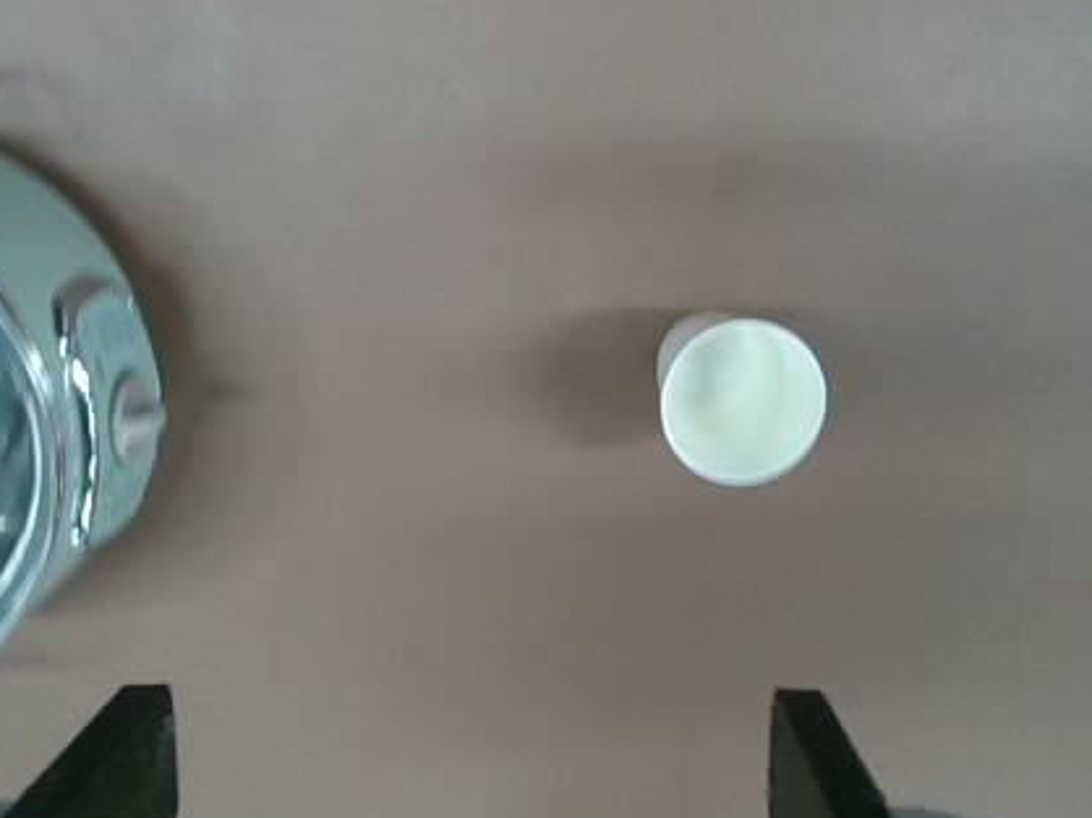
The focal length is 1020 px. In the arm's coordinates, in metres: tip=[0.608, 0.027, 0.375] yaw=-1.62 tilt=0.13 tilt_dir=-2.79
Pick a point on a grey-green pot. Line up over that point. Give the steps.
Grey-green pot: pixel (84, 377)
Where the gripper would land: (480, 332)
Gap right in the image ≈ -0.163 m
Gap up in the image ≈ 0.007 m, ignoring height (the point only appears below the landing spot because of the viewpoint)
Image right, in the arm's axes = (cos(yaw), sin(yaw)) = (cos(-1.62), sin(-1.62)) = (-0.049, -0.999)
Image up, in the arm's axes = (-sin(yaw), cos(yaw)) = (0.999, -0.049)
Move = gap right × image right + gap up × image up = -0.163 × (-0.049, -0.999) + 0.007 × (0.999, -0.049) = (0.015, 0.162) m
New position = tip + move = (0.608, 0.027) + (0.015, 0.162) = (0.623, 0.189) m
Distance to move = √(0.015² + 0.162²) = 0.163 m
Lined up before moving (within 0.02 m)? 0.163 ≥ 0.02, so no
